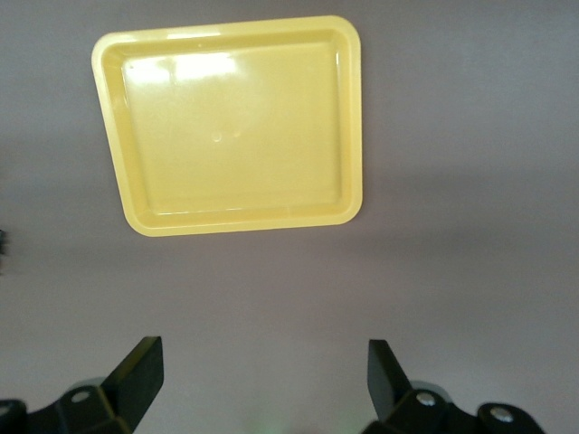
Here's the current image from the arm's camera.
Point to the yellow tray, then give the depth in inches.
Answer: column 236, row 127, 19.0 inches
